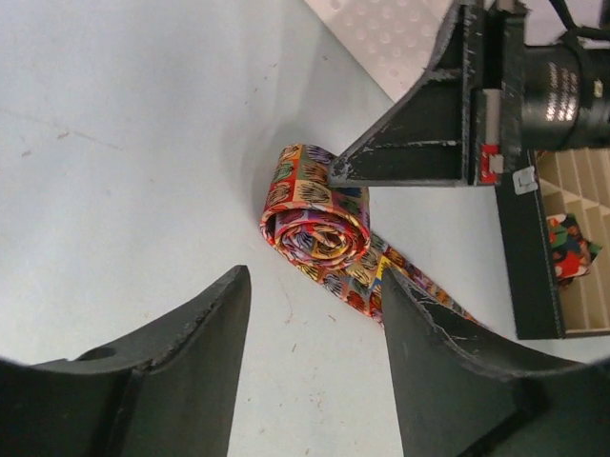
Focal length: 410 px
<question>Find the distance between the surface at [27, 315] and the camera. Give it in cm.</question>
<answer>Maybe 18.4 cm.</answer>
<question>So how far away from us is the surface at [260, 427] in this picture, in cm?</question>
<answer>23.5 cm or so.</answer>
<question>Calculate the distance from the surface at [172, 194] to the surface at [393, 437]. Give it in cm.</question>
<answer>About 22.7 cm.</answer>
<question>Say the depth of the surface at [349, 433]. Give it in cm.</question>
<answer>That's 27.1 cm.</answer>
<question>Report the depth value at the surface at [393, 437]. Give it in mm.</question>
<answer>About 293 mm.</answer>
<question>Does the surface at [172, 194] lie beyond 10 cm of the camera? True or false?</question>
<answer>true</answer>
